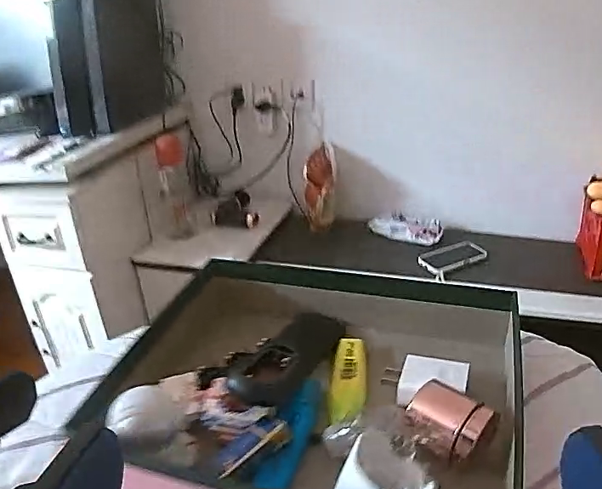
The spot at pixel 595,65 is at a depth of 107.6 centimeters.
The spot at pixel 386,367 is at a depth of 41.2 centimeters.
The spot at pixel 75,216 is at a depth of 104.4 centimeters.
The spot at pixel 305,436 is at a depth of 33.7 centimeters.
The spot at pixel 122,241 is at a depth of 121.7 centimeters.
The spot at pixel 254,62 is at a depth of 133.9 centimeters.
